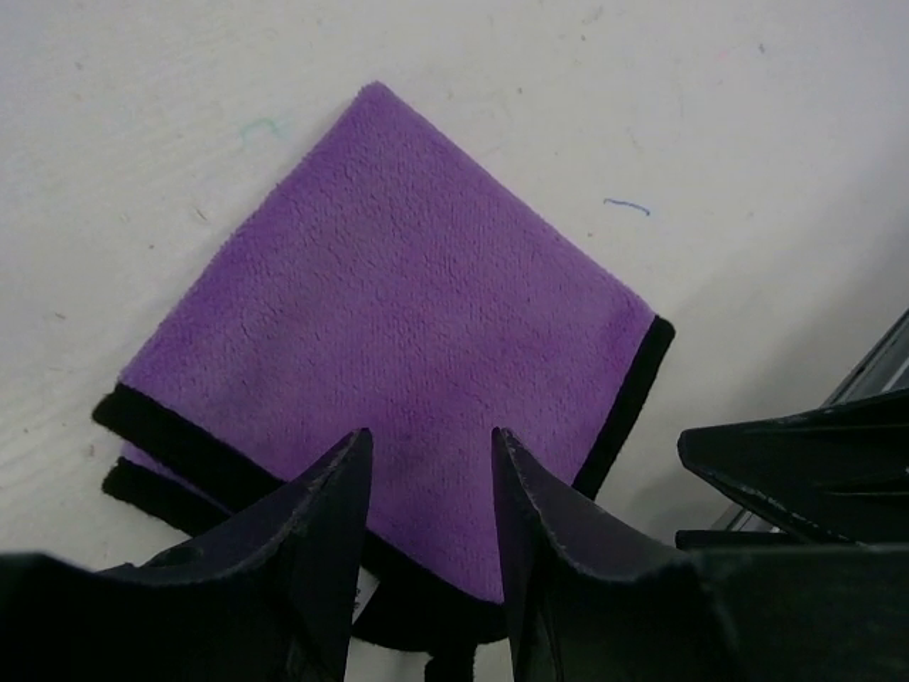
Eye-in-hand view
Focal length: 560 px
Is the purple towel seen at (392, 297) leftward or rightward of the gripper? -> left
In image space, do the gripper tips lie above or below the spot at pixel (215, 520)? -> above
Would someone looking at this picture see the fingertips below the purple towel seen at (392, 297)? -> yes
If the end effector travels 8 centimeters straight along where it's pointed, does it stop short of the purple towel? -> no
